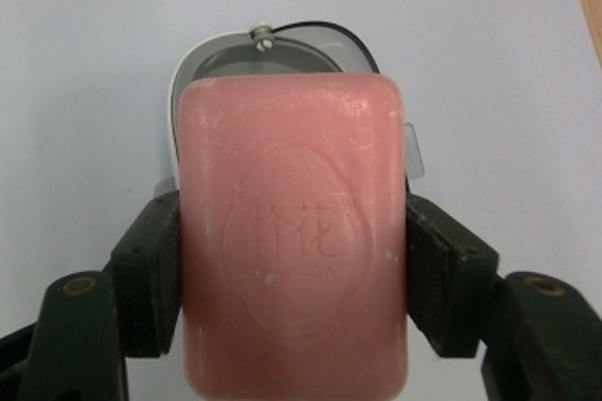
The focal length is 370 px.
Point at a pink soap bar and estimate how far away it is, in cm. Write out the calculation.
Location: (290, 153)
Edge pixels: (182, 238), (405, 235)
Span in the image = sqrt((405 - 182)^2 + (238 - 235)^2) = 223 px
True span ≈ 5.1 cm
Distance = focal length * true span / span in the image = 370 * 5.1 / 223 = 8.5 cm
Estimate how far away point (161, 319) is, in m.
0.072
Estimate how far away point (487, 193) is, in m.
0.198
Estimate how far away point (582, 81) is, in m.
0.211
